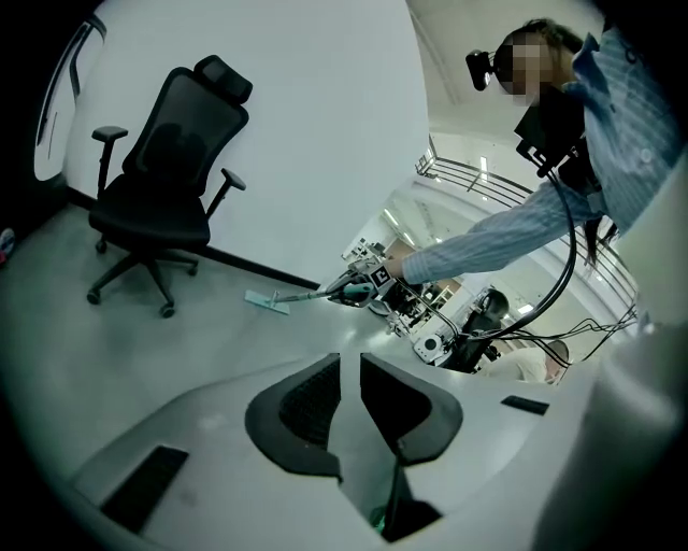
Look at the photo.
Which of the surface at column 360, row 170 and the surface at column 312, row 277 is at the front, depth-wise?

the surface at column 360, row 170

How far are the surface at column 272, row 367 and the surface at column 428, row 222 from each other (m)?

4.93 metres

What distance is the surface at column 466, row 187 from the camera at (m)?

2.81 metres

